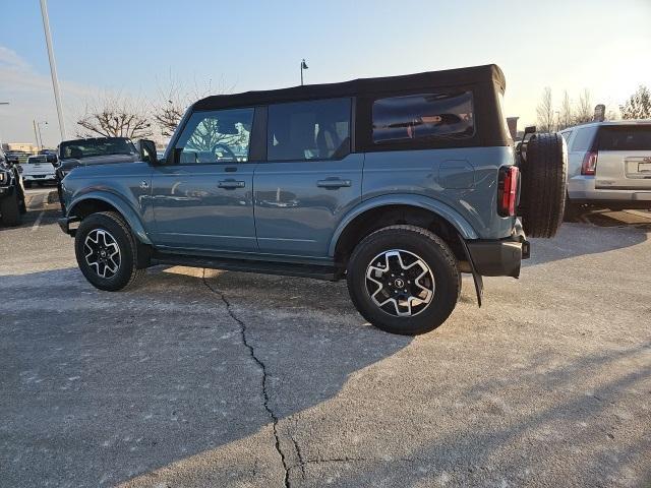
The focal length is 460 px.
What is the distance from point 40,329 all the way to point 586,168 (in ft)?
25.8

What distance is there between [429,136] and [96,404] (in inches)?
112

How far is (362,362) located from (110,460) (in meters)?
1.61

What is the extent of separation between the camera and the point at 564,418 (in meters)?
2.48

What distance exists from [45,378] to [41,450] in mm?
854

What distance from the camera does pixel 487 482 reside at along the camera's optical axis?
202 centimetres

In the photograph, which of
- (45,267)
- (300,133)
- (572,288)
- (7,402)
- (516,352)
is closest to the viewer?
(7,402)

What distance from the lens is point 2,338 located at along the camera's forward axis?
3699 millimetres

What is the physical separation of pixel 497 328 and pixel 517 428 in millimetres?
1408

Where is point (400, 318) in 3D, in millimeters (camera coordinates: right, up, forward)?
(575, -575, 3559)

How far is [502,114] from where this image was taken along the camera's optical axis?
3.32 meters

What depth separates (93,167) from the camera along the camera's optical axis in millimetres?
4949

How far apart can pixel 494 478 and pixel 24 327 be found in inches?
149

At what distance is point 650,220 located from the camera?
8.89 m

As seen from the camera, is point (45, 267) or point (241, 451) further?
point (45, 267)

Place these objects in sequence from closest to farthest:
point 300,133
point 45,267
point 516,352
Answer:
point 516,352
point 300,133
point 45,267

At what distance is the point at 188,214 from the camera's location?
14.4ft

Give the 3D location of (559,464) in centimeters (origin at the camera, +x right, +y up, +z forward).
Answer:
(108, -101, 212)

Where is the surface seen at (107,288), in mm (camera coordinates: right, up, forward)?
(-2271, -461, 4812)

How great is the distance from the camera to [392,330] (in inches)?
141

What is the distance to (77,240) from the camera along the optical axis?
488 centimetres

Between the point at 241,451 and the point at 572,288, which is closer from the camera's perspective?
the point at 241,451

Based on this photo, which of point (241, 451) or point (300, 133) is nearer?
point (241, 451)
